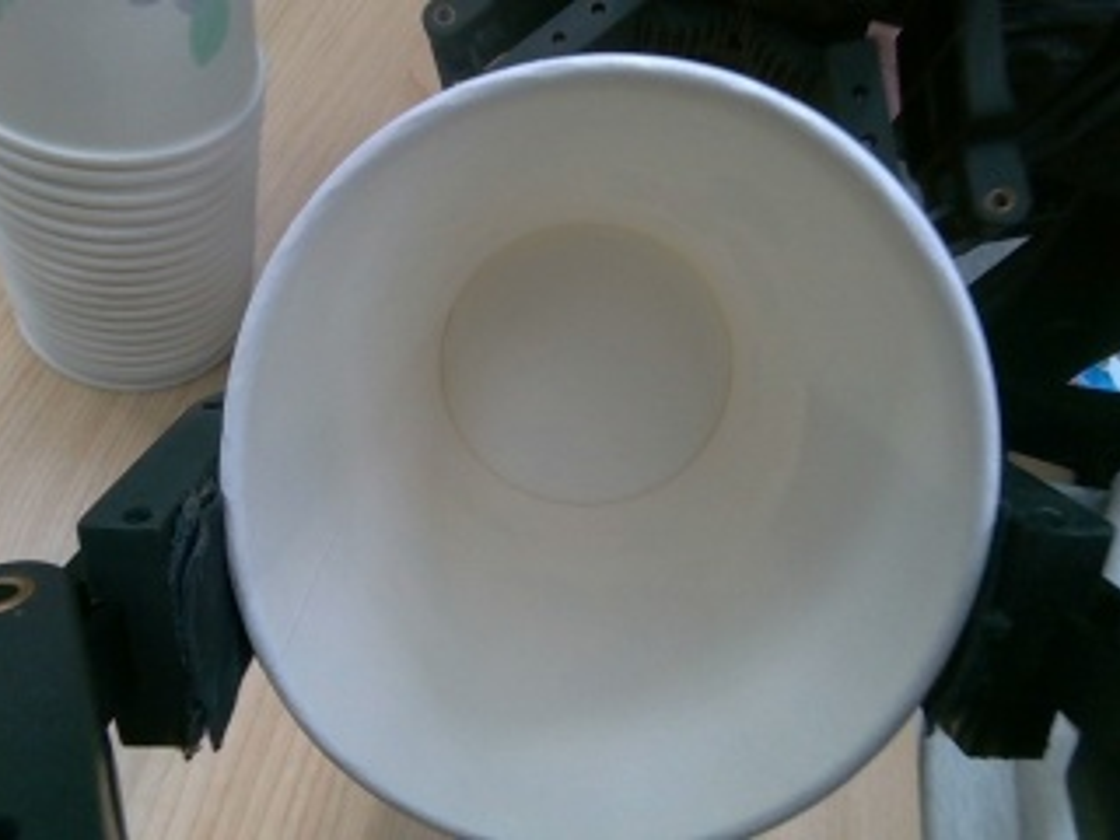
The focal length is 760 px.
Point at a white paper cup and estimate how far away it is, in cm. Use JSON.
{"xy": [610, 442], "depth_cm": 13.3}
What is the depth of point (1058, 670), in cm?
7.3
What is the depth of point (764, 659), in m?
0.087
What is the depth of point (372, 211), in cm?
7.9
